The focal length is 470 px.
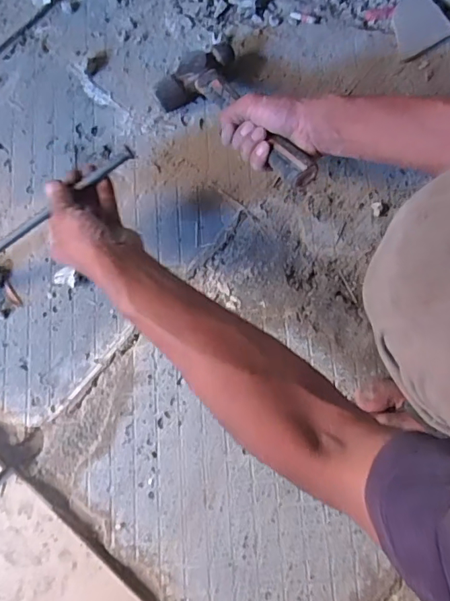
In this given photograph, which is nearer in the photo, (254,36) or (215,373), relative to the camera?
(215,373)

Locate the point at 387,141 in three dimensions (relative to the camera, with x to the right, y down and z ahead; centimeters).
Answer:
(16.1, -15.7, 44.4)

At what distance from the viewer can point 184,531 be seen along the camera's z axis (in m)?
0.54

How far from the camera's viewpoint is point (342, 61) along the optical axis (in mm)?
608

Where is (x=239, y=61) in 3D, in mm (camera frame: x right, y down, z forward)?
(20, -322, 609)

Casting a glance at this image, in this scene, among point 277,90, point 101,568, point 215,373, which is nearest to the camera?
point 215,373

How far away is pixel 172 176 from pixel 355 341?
1.007ft

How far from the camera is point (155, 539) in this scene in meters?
0.54

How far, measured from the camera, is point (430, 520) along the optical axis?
0.23 meters

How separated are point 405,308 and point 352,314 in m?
0.40

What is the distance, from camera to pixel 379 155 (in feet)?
1.50

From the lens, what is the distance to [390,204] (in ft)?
1.89

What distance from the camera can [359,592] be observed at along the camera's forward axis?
526 millimetres

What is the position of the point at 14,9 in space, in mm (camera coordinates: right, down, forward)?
(-287, -398, 631)

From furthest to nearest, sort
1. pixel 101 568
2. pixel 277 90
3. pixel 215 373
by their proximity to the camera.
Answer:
pixel 277 90 > pixel 101 568 > pixel 215 373

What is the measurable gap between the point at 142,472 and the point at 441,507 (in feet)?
1.28

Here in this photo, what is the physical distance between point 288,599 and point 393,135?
0.49 meters

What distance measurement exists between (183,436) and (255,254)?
0.23 metres

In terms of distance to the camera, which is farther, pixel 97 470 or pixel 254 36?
pixel 254 36

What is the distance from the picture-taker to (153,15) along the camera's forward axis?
0.62 meters

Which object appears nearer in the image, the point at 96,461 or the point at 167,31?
the point at 96,461

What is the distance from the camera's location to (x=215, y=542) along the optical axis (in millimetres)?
539

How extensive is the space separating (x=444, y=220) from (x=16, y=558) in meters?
0.56
